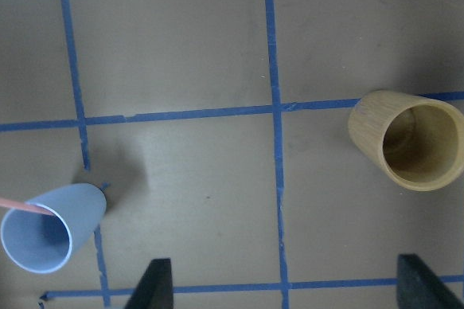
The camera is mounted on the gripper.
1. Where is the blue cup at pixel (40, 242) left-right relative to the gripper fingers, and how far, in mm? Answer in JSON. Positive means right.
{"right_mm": -261}
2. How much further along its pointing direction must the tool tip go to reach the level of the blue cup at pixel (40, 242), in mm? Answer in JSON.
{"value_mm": 257}
